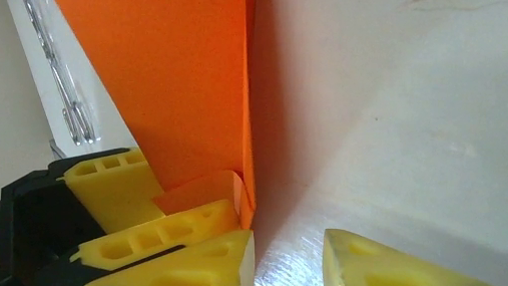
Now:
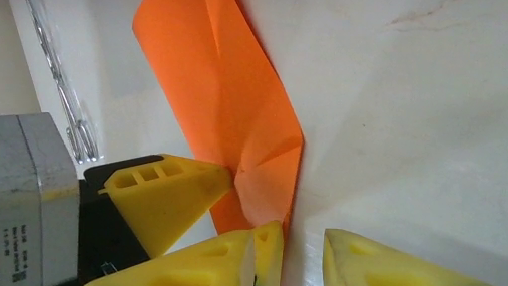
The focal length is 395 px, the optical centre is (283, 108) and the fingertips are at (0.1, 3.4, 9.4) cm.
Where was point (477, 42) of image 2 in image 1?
out of view
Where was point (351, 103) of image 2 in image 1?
[360, 94]
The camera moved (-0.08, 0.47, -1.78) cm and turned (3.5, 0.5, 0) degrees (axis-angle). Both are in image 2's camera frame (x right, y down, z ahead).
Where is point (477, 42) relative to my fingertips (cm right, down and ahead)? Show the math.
In image 1: out of view, so can't triangulate
Estimated depth ≈ 10.2 cm
Right of the camera = (x − centre x) × depth / focal length = (477 − 283) × 10.2 / 395 = 5.0 cm
Down from the camera = (y − centre y) × depth / focal length = (42 − 108) × 10.2 / 395 = -1.7 cm
From the fingertips = (right, down, depth) − fingertips = (5.0, -1.7, 10.2) − (0.1, 3.4, 9.4) = (4.9, -5.1, 0.8) cm
Between the fingers? no
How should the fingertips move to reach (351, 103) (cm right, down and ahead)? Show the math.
In image 1: (360, 94)
Lens distortion: small
With the camera's turn undone = (360, 94) rotated by (-3.5, -0.5, 0) degrees = (356, 118)
Shift in y = 118 − 103 = 15 px
Pixels from centre = 118 − 108 = 10 px
Depth = (focal length × move down − pixels from centre × move ahead) / shift = (395 × 0.47 − 10 × (-1.78)) / 15 = (185.65 − (-17.8)) / 15 = 203.45 / 15 = 13.6 cm
Right of the camera = (x − centre x) × depth / focal length = (351 − 283) × 13.6 / 395 = 2.3 cm
Down from the camera = (y − centre y) × depth / focal length = (103 − 108) × 13.6 / 395 = -0.2 cm
From the fingertips = (right, down, depth) − fingertips = (2.3, -0.2, 13.6) − (0.1, 3.4, 9.4) = (2.2, -3.6, 4.2) cm
Between the fingers? no
